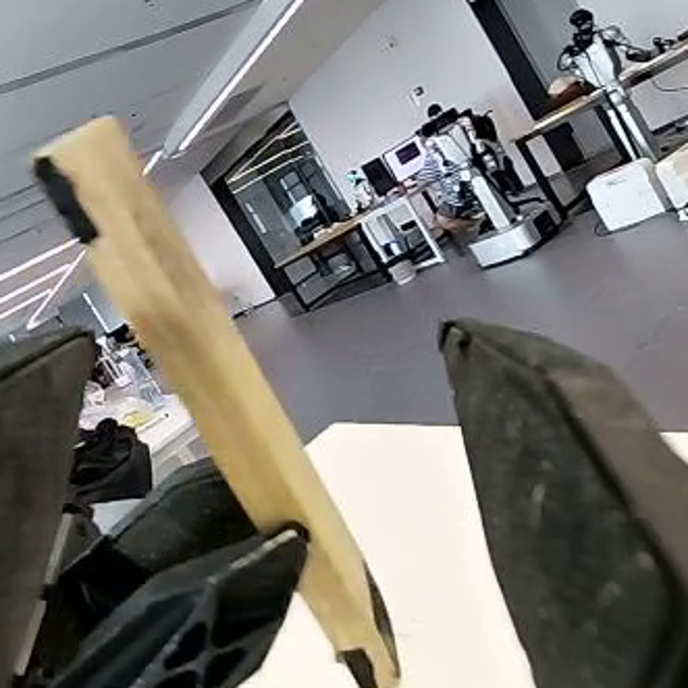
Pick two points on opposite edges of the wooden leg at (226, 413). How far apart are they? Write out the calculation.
Physical size ~ 1.6 cm
Edge pixels: (200, 428), (268, 389)
Apparent size = sqrt((268 - 200)**2 + (428 - 389)**2) = 78 px
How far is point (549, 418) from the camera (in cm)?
6.7
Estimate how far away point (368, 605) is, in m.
0.14
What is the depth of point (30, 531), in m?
0.08
